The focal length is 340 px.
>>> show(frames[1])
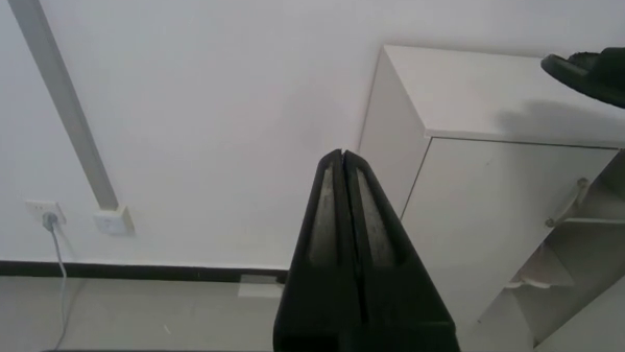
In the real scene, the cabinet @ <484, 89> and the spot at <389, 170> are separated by 17 cm, point to point.
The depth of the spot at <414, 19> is 58 cm.
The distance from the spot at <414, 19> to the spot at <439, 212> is 34 cm.
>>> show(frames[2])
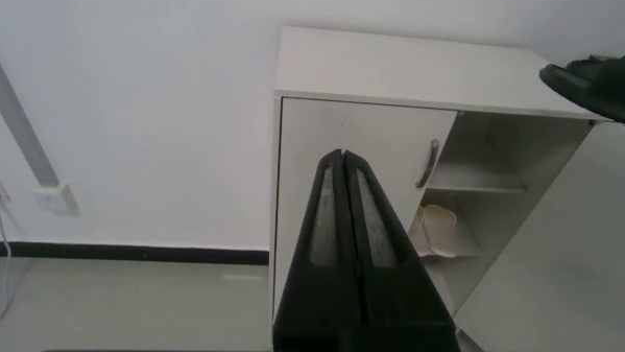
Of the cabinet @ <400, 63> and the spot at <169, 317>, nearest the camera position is the cabinet @ <400, 63>.
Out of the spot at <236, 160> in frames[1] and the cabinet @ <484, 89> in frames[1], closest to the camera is the cabinet @ <484, 89> in frames[1].
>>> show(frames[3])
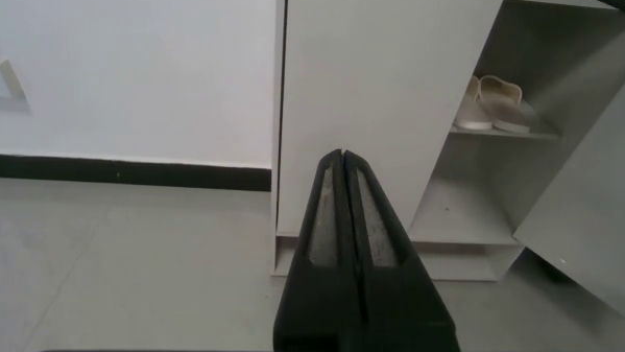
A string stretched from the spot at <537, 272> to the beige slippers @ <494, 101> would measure 45 cm.
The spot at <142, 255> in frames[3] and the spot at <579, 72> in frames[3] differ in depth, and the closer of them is the spot at <579, 72> in frames[3].
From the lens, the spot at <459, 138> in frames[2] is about 81 cm away.
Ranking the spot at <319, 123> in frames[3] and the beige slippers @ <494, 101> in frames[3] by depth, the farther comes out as the beige slippers @ <494, 101> in frames[3].
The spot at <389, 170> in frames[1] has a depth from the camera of 51 cm.
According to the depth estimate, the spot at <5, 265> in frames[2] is 102 cm from the camera.
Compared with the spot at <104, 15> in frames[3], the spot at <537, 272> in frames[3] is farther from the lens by 17 cm.
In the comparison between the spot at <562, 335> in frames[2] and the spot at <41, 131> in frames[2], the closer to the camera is the spot at <562, 335> in frames[2].
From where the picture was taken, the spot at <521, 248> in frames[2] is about 69 cm away.
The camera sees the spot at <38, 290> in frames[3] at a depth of 65 cm.
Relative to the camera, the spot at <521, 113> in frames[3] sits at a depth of 62 cm.
